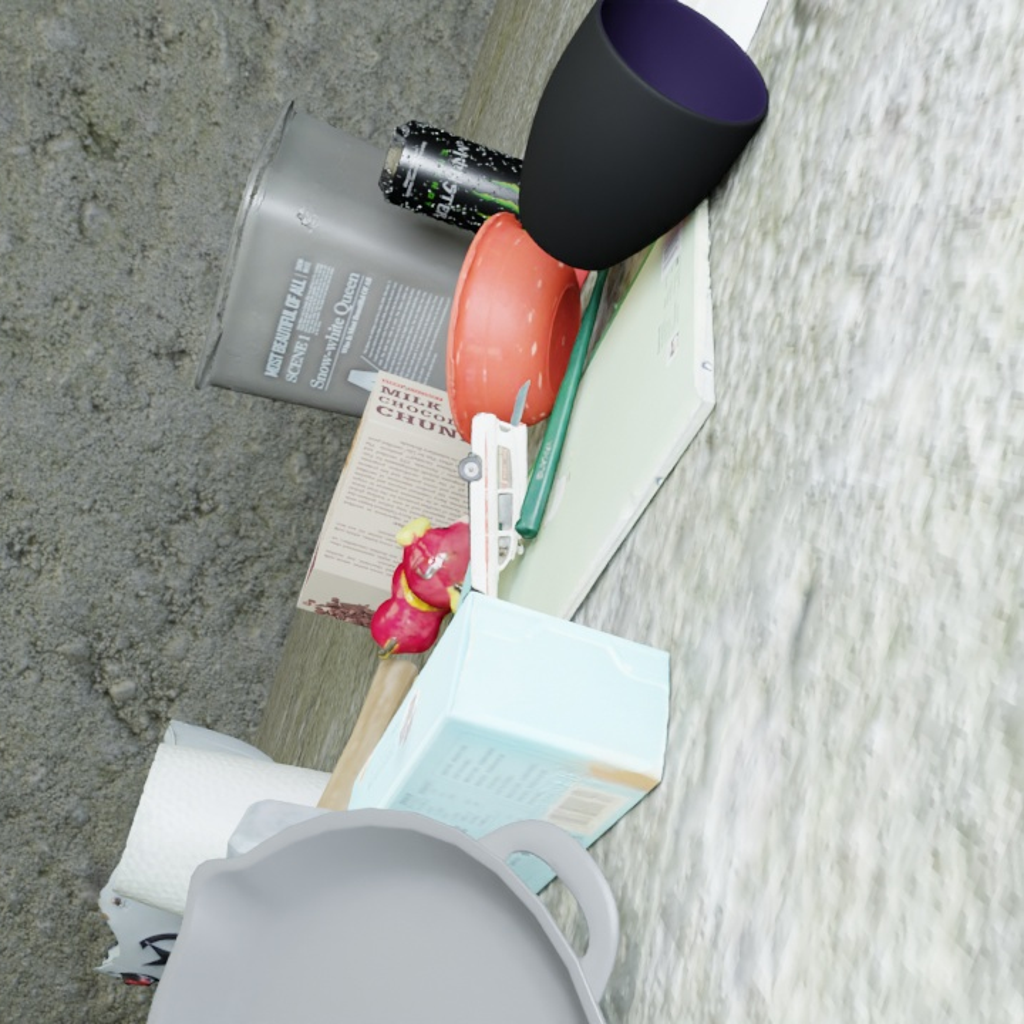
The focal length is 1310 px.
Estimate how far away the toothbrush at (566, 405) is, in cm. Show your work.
Opposite edges: (599, 270), (523, 540)
Physical span parallel to the image plane ≈ 14.6 cm
Span in the image = √((599 − 523)² + (540 − 270)²) = 280 px
Distance from the camera = focal length × physical span / span in the image = 1310 × 14.6 / 280 = 68.3 cm
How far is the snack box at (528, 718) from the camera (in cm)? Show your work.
Opposite edges: (404, 698), (661, 777)
Physical span parallel to the image plane ≈ 10.0 cm
Span in the image = √((661 − 404)² + (777 − 698)²) = 269 px
Distance from the camera = focal length × physical span / span in the image = 1310 × 10.0 / 269 = 48.7 cm
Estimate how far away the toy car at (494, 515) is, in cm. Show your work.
Opposite edges: (496, 416), (487, 595)
Physical span parallel to the image plane ≈ 9.2 cm
Span in the image = √((496 − 487)² + (595 − 416)²) = 179 px
Distance from the camera = focal length × physical span / span in the image = 1310 × 9.2 / 179 = 67.3 cm
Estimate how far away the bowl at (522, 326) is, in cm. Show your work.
Opposite edges: (515, 216), (462, 439)
Physical span parallel to the image plane ≈ 12.7 cm
Span in the image = √((515 − 462)² + (439 − 216)²) = 229 px
Distance from the camera = focal length × physical span / span in the image = 1310 × 12.7 / 229 = 72.7 cm
